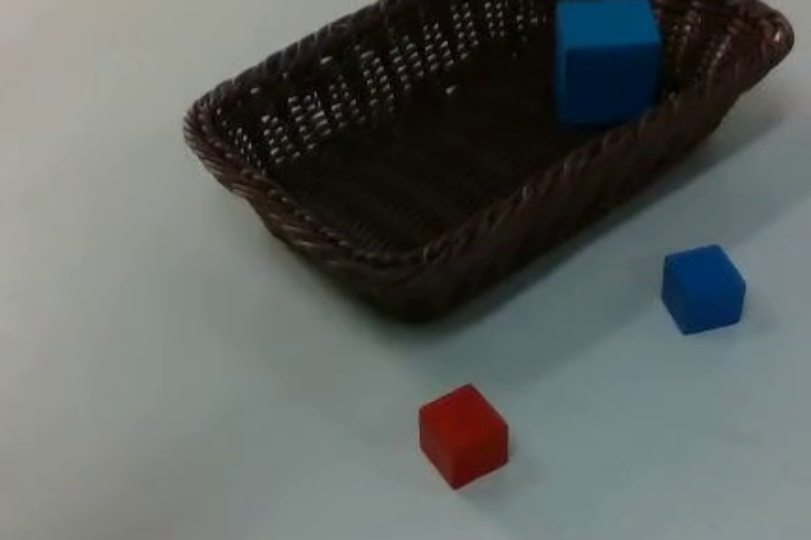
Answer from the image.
Input: If the arm's fingers were set just wide enough for the small blue block at (703, 280), would they be too narrow for the basket at (398, 147)?
Output: Yes.
Input: To spot the blue cube at (607, 36) near the beginning of an edge-to-edge sweep of the photo, should the sweep begin at the right or left edge?
Output: Right.
Input: Could the robot's hand less easily wrap fully around the basket at (398, 147) than around the red block at (465, 434)?
Output: Yes.
Input: If you widened the canvas to add room next to the red block at (465, 434) on the side away from the small blue block at (703, 280), which edge would you extend, left or right?
Output: Left.
Input: Would pulling the small blue block at (703, 280) to the left bring it closer to the centre of the photo?
Output: Yes.
